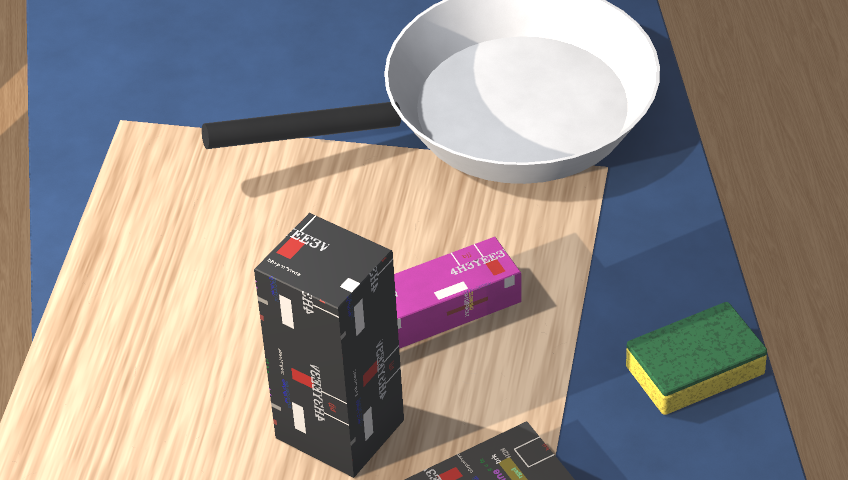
Query: Which one is closer up, the box at (331, 343) or the pan at (497, 89)?
Result: The box
Query: the depth at the sponge at (696, 357)?
Result: 1.86 m
Query: What depth would a depth sensor at the camera report for the spot at pixel (719, 226)?
Result: 2.00 m
Query: Can you tell how far the spot at pixel (653, 4) is from the camera?
Result: 2.20 m
